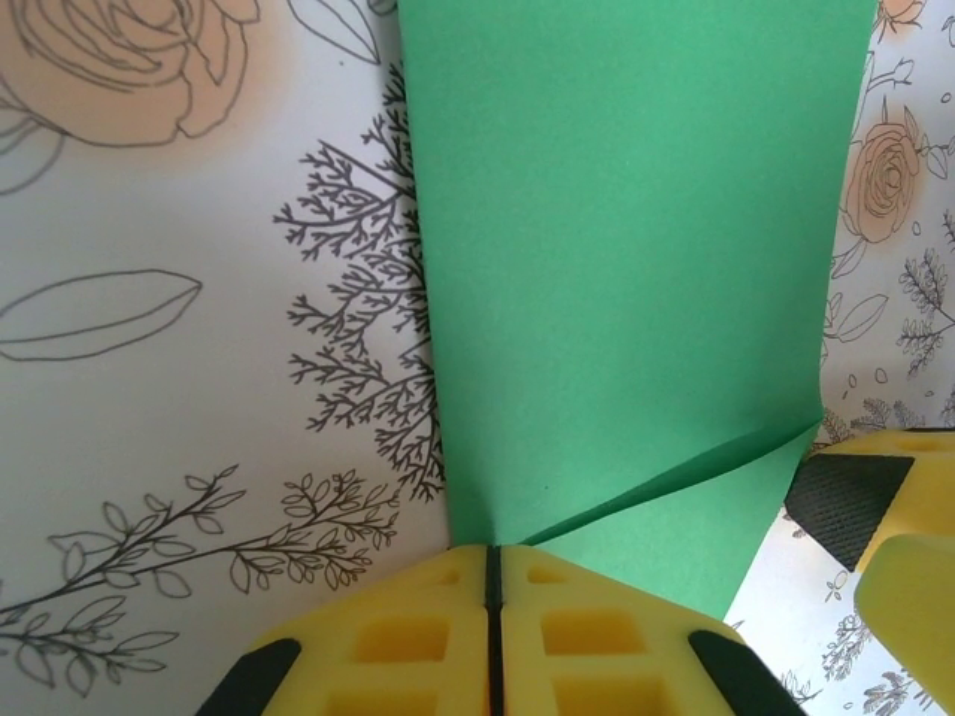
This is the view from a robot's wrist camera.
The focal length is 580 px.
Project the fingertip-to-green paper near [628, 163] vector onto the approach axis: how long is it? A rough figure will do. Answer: about 23 mm
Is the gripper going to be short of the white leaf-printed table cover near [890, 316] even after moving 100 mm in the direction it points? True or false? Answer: false
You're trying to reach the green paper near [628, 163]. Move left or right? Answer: right
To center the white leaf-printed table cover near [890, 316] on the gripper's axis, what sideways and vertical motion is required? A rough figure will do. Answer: 99 mm to the right, then 19 mm up
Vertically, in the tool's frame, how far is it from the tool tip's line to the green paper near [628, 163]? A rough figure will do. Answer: 60 mm up
